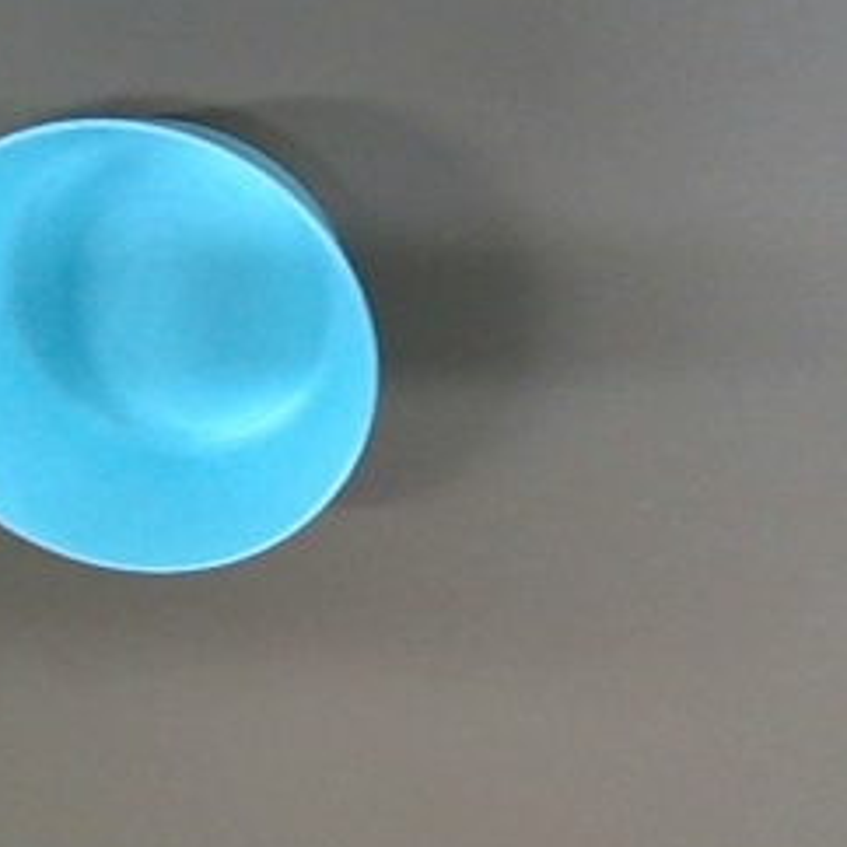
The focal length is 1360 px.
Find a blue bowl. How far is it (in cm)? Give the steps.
Position in the image: (127, 344)
Edges: (129, 120), (129, 568)
Size in the image = 568 - 120 = 448 px
Real size ~ 11.5 cm
Depth = focal length * real size / size in the image = 1360 * 11.5 / 448 = 34.9 cm
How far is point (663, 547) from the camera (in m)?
0.400
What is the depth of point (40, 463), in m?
0.361
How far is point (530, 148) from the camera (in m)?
0.348
